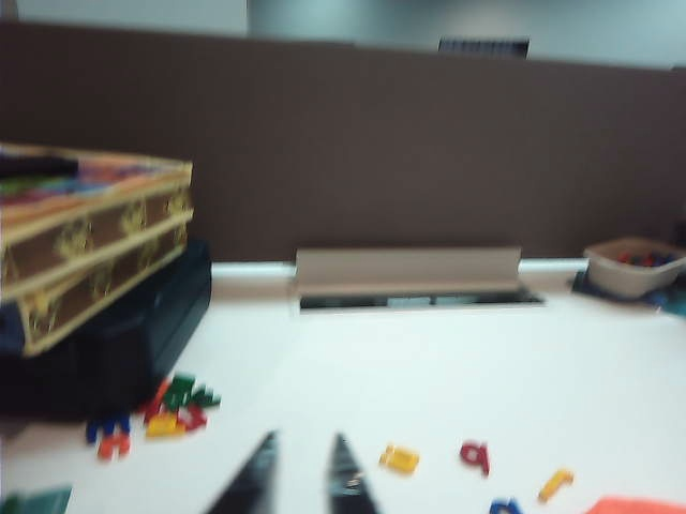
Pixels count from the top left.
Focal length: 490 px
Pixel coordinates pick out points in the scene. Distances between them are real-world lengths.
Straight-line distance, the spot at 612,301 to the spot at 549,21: 89.2 inches.
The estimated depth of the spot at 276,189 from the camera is 28.1 inches.
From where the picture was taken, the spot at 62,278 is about 15.5 inches away.
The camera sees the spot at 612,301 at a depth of 29.2 inches.
